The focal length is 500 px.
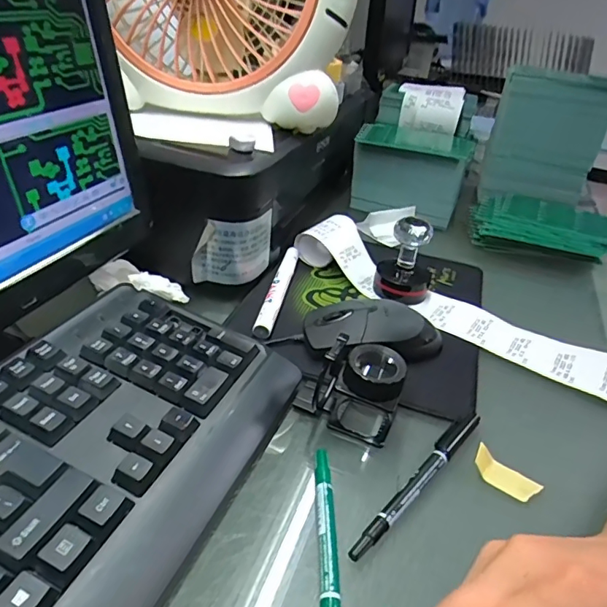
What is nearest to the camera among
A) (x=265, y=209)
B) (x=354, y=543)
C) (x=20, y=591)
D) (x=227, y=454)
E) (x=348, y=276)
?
(x=20, y=591)

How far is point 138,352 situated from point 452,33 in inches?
61.42

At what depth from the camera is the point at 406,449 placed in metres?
0.330

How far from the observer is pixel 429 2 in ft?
5.751

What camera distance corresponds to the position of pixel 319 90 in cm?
45.1

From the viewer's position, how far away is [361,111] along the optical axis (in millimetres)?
704

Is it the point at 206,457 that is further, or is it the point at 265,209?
the point at 265,209

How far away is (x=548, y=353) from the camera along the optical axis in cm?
42.8

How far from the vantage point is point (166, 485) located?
0.879 ft

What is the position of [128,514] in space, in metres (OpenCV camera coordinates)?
(-0.088, 0.106, 0.249)

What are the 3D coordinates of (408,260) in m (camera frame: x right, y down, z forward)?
(0.102, -0.042, 0.484)

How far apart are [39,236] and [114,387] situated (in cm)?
10.6

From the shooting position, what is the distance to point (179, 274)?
17.88 inches

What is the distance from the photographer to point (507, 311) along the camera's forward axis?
562 mm

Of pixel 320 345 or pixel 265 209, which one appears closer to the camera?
pixel 320 345

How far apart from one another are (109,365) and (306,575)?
0.564 feet

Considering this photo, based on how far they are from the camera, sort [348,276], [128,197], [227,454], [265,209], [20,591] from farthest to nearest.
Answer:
[348,276] > [265,209] > [128,197] > [227,454] > [20,591]

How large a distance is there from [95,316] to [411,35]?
4.898 ft

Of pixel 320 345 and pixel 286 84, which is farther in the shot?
pixel 286 84

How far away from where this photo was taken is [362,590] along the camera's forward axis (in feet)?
0.823

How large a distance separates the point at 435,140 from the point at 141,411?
55.1cm

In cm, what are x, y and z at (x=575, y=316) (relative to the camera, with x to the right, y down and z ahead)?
(29.8, 1.4, 54.1)

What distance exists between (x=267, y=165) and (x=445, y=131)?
1.146ft
